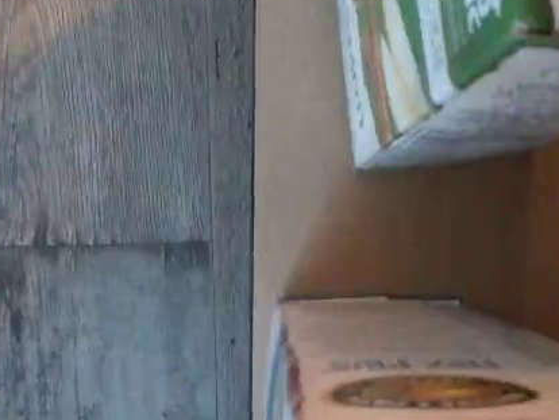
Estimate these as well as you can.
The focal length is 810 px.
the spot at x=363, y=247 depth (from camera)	29.8 centimetres.
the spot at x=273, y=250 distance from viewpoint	30.1 centimetres.
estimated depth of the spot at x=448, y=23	12.5 centimetres.
